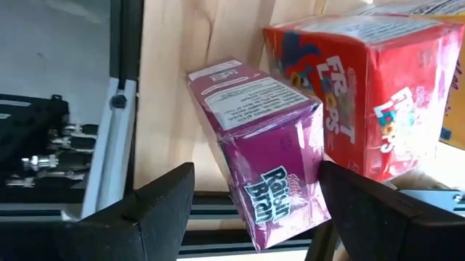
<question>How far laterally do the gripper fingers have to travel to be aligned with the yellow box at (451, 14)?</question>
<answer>9.2 cm to the right.</answer>
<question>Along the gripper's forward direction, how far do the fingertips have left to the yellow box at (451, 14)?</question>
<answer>3.0 cm.</answer>
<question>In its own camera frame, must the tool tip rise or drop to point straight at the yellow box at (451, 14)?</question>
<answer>Up.</answer>
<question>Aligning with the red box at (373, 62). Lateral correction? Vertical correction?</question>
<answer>4.0 cm to the right, 4.8 cm up.</answer>
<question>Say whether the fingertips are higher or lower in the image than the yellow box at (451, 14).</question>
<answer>Lower.</answer>
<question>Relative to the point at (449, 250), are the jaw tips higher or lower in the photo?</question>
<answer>Higher.</answer>
